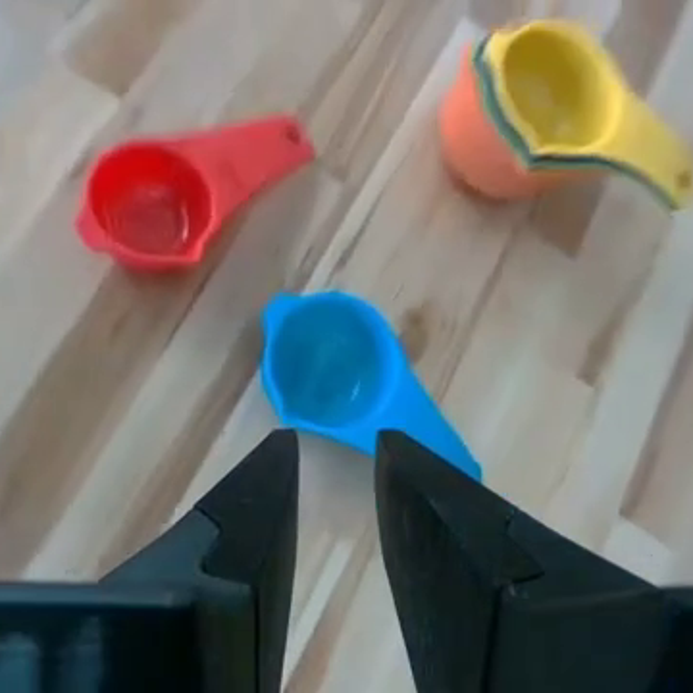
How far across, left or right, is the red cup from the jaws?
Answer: Measured sideways from the fingers, the position of the red cup is 0.067 metres to the left.
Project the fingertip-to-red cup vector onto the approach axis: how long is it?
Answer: The forward offset of the red cup from the gripper's fingertips along the tool axis is 0.222 metres.
